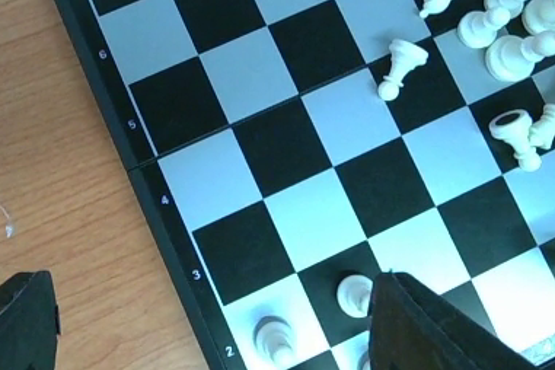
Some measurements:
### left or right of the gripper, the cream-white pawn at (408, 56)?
Right, no doubt.

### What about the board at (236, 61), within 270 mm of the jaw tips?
yes

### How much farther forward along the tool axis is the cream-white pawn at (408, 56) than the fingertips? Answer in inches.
About 5.6 in, forward only.

